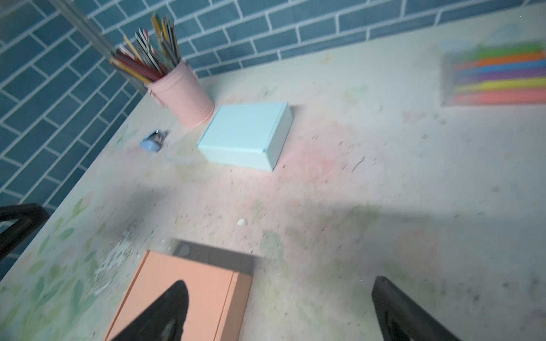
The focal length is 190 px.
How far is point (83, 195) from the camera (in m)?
0.495
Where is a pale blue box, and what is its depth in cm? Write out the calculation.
Location: (245, 134)
Edge pixels: (239, 166), (249, 103)
Size in pixels = sqrt((249 - 239)**2 + (166 - 103)**2) = 64 px
Physical size ~ 11.4 cm
Distance = focal length * physical size / size in pixels = 190 * 11.4 / 64 = 33.8 cm
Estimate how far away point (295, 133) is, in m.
0.346
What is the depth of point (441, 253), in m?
0.195
